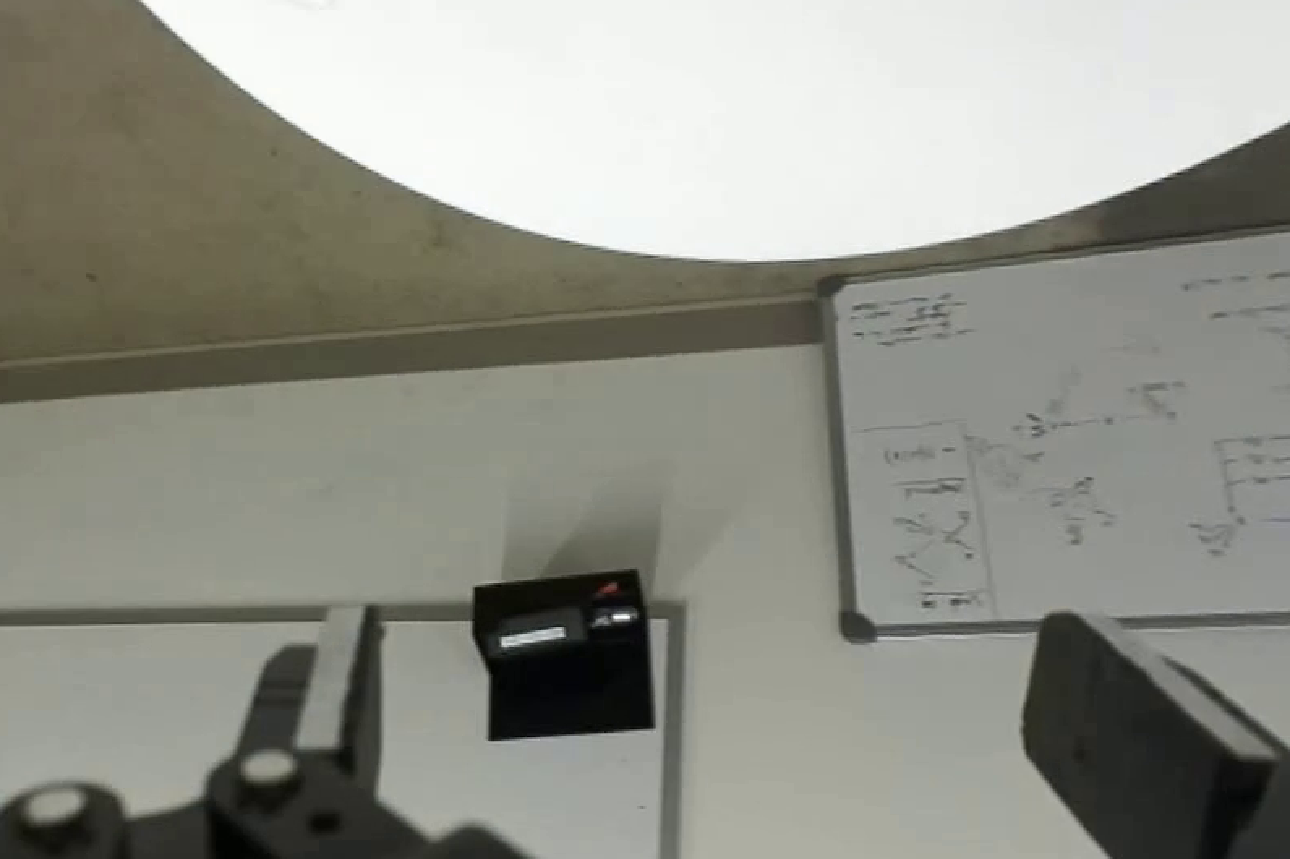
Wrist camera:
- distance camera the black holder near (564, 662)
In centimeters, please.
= 146.5
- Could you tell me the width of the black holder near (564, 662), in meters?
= 0.203
